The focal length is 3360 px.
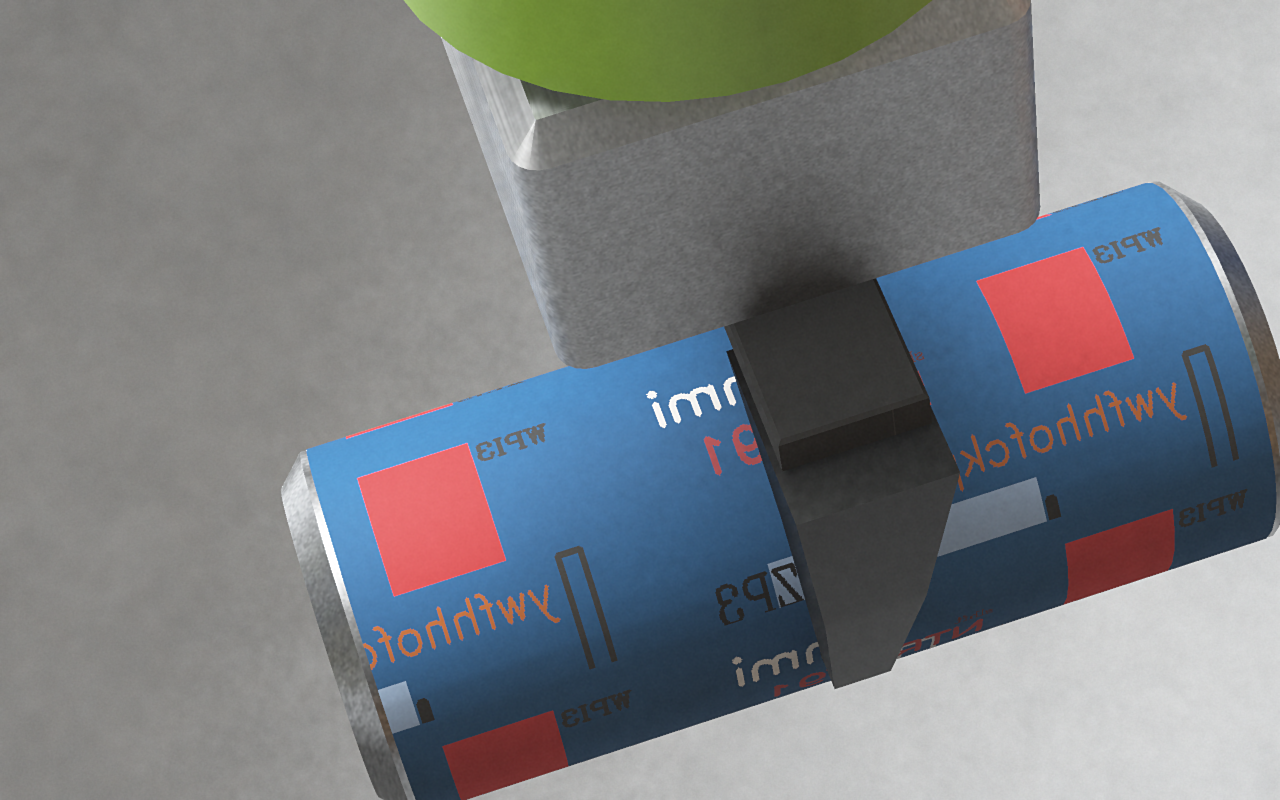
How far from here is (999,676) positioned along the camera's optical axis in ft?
5.485

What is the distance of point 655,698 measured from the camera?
452 millimetres

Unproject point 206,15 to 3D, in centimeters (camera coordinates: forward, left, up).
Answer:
(194.0, 25.0, 22.2)

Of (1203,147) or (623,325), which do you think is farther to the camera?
(1203,147)

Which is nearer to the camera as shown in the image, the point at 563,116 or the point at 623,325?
the point at 563,116

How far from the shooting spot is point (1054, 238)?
461mm

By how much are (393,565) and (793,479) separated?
0.079 m

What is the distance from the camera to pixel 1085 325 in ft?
1.477

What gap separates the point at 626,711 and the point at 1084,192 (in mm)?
1429

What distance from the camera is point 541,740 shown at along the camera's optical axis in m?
0.451

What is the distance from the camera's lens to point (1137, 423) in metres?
0.448

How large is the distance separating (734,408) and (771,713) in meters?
1.224

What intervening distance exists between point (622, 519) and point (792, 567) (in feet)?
0.077

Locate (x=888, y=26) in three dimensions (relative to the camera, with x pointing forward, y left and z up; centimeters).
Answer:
(34.9, -2.6, 3.9)

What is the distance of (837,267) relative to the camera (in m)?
0.382

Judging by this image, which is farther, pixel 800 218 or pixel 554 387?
pixel 554 387

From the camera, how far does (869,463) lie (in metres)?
0.382
